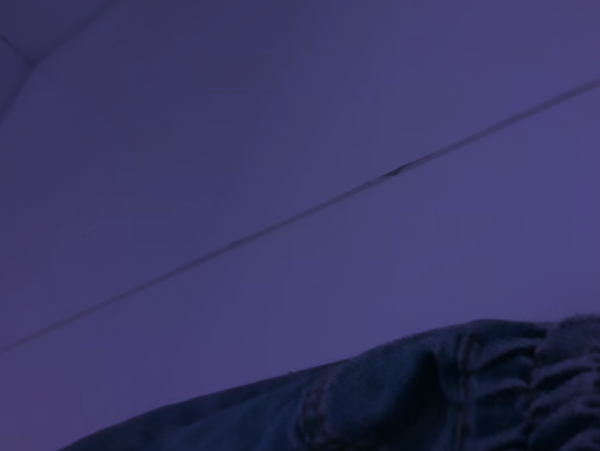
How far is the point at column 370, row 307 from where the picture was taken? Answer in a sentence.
Seen from the camera, the point at column 370, row 307 lies at a depth of 36.4 cm.
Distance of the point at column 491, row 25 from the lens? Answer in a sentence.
The point at column 491, row 25 has a depth from the camera of 44.2 cm.
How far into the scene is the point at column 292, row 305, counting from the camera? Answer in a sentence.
By my estimate, the point at column 292, row 305 is 40.5 cm from the camera.
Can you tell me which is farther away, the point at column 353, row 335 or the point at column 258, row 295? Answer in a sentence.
Seen from the camera, of the point at column 353, row 335 and the point at column 258, row 295 the further one is the point at column 258, row 295.
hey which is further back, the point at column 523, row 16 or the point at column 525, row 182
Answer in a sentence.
Of the point at column 523, row 16 and the point at column 525, row 182, the one sitting further away is the point at column 523, row 16.
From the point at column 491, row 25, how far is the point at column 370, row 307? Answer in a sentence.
A straight line from the point at column 491, row 25 to the point at column 370, row 307 would be 17.5 cm long.
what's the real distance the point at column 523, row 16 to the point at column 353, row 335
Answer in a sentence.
The actual distance between the point at column 523, row 16 and the point at column 353, row 335 is close to 19.0 cm.
